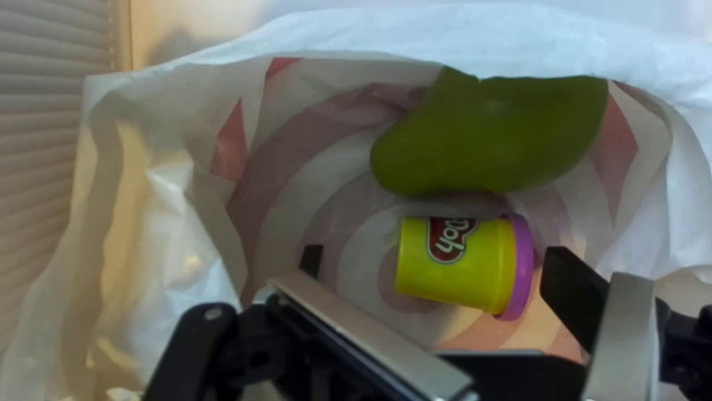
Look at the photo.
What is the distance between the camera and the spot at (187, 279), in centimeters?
12.6 centimeters or so.

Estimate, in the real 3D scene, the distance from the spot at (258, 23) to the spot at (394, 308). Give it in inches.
It comes to 6.4 inches.

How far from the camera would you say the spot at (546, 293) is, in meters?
I'd say 0.160 meters.

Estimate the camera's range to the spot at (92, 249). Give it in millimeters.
134 millimeters, roughly.

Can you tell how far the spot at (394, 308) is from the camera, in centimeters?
The spot at (394, 308) sits about 22.5 centimeters away.

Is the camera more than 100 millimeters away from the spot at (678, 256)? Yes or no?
Yes

